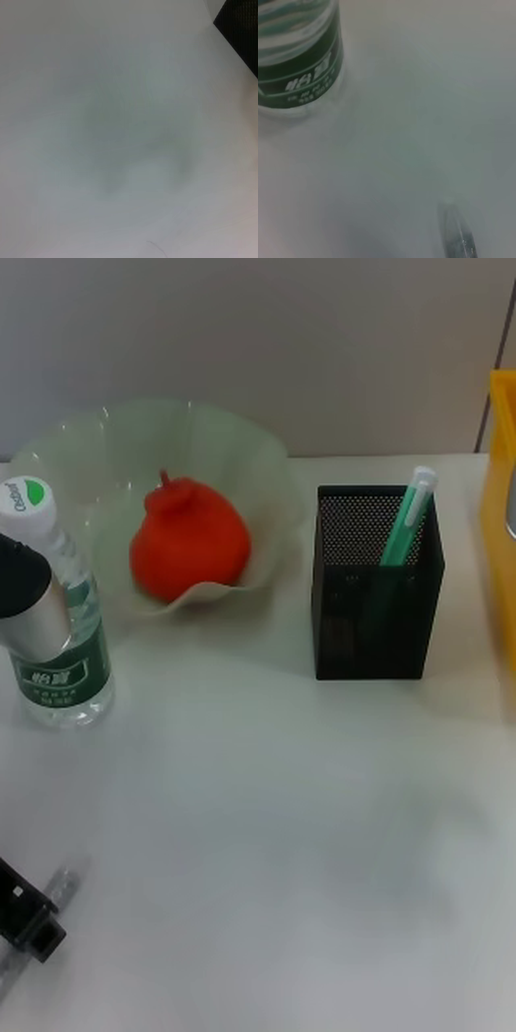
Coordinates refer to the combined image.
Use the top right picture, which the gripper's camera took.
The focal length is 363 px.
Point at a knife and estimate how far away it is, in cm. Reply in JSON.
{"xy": [460, 244], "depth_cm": 20.3}
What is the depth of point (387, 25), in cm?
22.2
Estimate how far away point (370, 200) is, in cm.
20.3
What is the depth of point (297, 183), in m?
0.201
